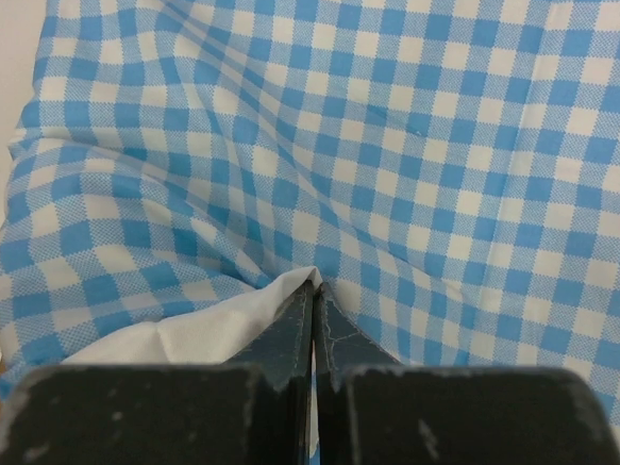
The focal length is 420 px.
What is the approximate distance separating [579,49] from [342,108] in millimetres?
99

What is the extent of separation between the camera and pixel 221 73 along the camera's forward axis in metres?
0.19

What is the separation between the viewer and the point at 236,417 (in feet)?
0.10

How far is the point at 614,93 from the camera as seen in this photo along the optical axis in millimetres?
162

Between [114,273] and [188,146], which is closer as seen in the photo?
[114,273]

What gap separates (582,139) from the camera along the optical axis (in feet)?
0.55

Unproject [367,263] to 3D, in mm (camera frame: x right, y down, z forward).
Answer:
(25, 13, 177)

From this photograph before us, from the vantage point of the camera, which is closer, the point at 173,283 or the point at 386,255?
the point at 173,283

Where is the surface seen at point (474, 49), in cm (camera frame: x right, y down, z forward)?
(7.0, -7.8, 17.5)

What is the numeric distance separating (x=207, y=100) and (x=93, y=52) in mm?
59

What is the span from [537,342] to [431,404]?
6.66 inches

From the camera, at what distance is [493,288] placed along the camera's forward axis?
18.4 cm

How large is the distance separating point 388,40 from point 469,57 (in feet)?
0.12

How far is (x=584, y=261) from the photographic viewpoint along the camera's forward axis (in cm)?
16.4

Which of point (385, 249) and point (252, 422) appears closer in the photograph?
point (252, 422)

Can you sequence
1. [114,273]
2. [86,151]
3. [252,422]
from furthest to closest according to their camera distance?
[86,151] > [114,273] > [252,422]

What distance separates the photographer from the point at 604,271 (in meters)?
0.16

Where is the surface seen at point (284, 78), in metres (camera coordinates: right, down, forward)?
(-0.012, -0.071, 0.194)

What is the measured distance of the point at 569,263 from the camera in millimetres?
166

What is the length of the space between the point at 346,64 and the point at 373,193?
60mm

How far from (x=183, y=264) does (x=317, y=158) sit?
7.5 centimetres

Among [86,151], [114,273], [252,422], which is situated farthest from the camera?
[86,151]

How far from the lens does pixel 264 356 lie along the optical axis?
0.08 metres
